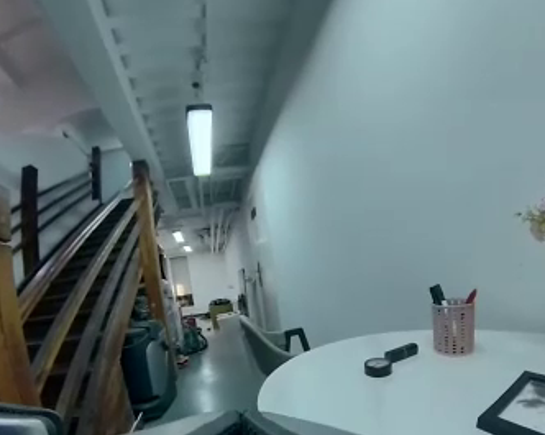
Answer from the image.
**Question:** How far from the camera would you say the surface at (79, 210) is?
**Answer:** 11.4 ft

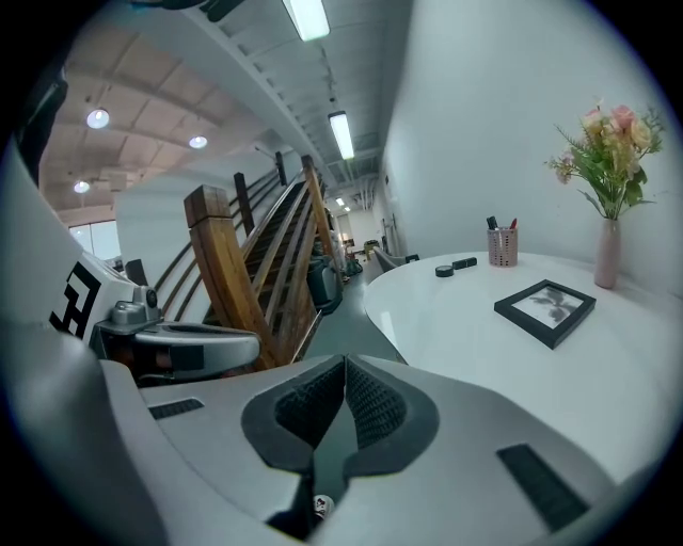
**Question:** How far from the camera would you say the surface at (347, 266) is?
**Answer:** 12.2 ft

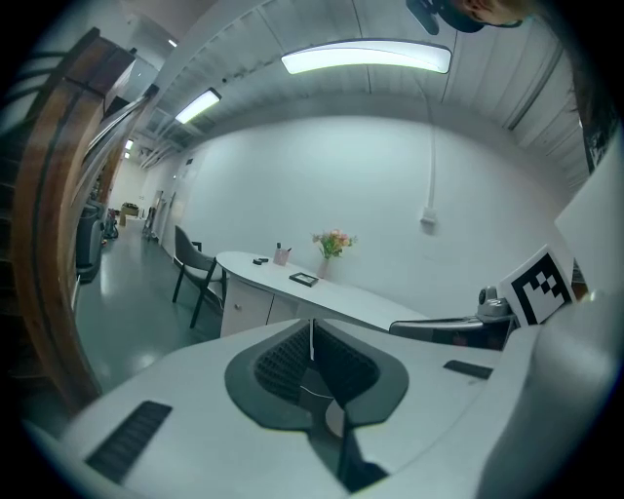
**Question:** How far from the camera would you say the surface at (256, 300) is?
**Answer:** 2.0 ft

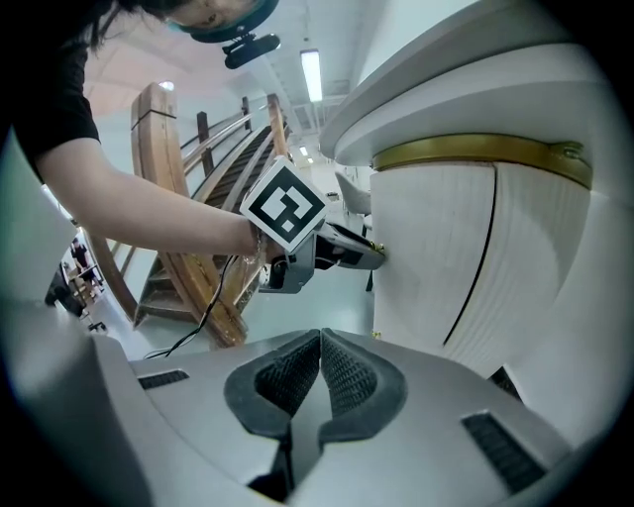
**Question:** How far from the camera would you say the surface at (193, 166) is?
**Answer:** 6.2 ft

